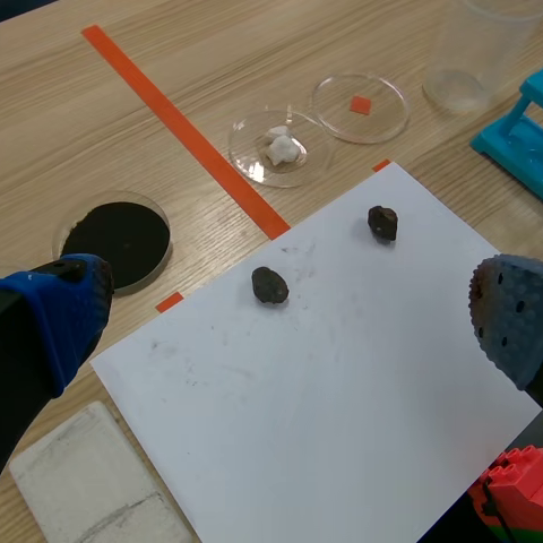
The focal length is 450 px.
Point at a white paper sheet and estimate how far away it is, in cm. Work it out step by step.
Location: (318, 408)
Endpoints: (256, 254), (433, 523)
Apparent size = sqrt((433 - 256)**2 + (523 - 254)**2) = 322 px
Actual size ~ 21.1 cm
Depth = focal length * actual size / apparent size = 450 * 21.1 / 322 = 29.5 cm
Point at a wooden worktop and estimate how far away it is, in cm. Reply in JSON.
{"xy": [2, 136], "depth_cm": 39.6}
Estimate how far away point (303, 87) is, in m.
0.435
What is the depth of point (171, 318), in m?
0.317
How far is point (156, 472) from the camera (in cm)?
26.9
